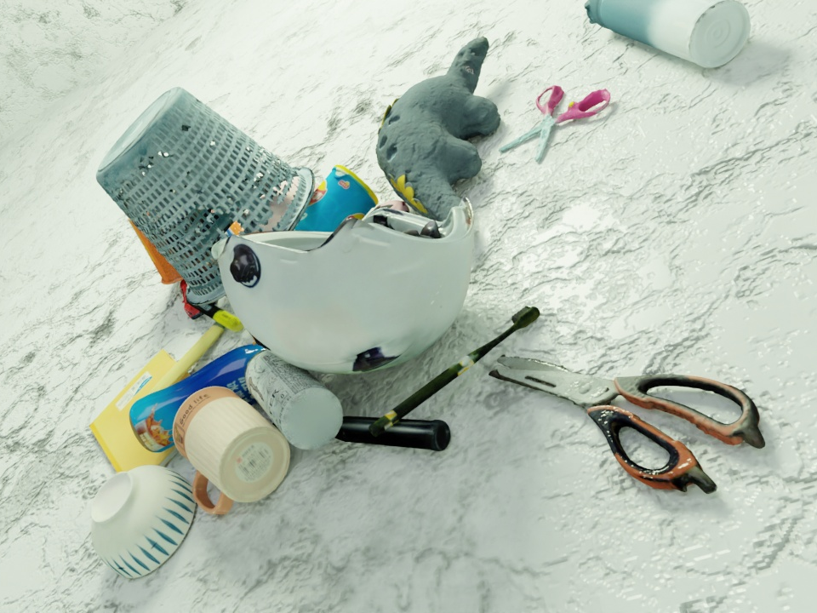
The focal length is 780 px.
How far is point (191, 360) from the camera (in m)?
0.977
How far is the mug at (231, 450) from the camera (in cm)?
77.3
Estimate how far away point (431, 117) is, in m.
0.892
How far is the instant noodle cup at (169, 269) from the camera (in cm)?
115.1
